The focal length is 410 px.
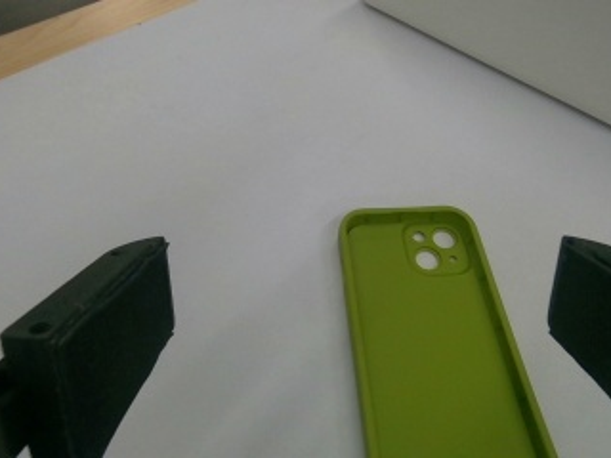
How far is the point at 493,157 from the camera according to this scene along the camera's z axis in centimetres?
27.2

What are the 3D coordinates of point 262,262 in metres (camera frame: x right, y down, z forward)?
(-0.023, 0.018, 0.222)

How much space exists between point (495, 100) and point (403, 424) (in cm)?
24.4

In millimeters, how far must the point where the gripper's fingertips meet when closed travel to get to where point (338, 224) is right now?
126

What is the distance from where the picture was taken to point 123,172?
25.5cm

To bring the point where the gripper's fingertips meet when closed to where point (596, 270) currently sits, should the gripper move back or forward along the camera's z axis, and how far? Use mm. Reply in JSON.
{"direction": "back", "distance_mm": 34}

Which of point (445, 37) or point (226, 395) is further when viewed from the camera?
point (445, 37)

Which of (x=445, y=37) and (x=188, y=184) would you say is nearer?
(x=188, y=184)

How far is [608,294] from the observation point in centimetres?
7.6

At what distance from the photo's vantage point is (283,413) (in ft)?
0.59

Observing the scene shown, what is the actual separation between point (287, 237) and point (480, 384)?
121 millimetres

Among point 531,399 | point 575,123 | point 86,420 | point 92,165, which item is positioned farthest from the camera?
point 575,123

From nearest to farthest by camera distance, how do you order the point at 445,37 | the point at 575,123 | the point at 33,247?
1. the point at 33,247
2. the point at 575,123
3. the point at 445,37

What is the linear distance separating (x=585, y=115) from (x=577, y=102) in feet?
0.05

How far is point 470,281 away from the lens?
0.712 feet

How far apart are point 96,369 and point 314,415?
132 mm

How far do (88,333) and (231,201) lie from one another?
184 mm

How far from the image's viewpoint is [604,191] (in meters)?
0.26

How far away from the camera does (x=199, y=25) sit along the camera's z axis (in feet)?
1.15

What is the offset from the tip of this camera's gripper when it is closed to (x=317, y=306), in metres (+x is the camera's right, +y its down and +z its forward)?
(-0.007, 0.033, 0.096)

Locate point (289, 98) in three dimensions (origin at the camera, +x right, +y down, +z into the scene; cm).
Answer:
(-1.2, -9.5, 30.0)

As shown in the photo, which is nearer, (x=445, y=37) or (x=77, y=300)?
(x=77, y=300)

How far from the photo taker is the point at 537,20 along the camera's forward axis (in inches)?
10.87

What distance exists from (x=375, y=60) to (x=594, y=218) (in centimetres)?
19.5

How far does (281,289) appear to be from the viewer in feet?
0.70

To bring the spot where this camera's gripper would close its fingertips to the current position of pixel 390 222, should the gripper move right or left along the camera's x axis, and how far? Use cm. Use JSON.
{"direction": "right", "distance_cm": 3.5}

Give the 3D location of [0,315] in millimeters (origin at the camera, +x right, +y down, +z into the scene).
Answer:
(-147, 42, 201)
